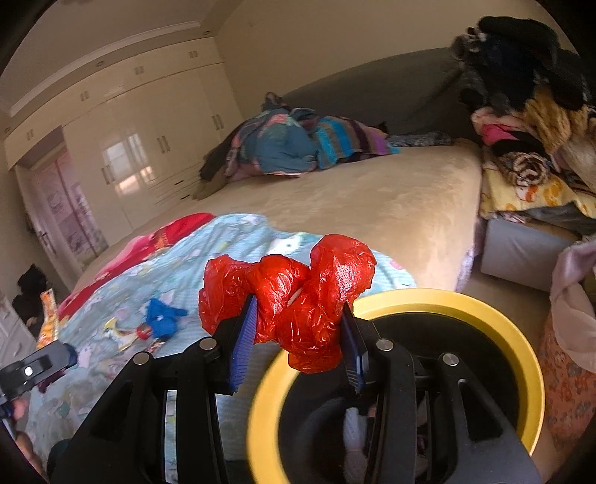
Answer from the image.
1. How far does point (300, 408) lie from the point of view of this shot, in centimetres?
17.4
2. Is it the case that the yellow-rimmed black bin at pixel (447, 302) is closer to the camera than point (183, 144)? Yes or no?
Yes.
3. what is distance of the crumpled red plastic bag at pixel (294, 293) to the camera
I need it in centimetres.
11.5
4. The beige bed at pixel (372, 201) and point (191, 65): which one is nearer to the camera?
beige bed at pixel (372, 201)
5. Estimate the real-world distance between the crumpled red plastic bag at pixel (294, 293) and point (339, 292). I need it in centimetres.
2.6
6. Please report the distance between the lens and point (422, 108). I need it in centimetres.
102.6
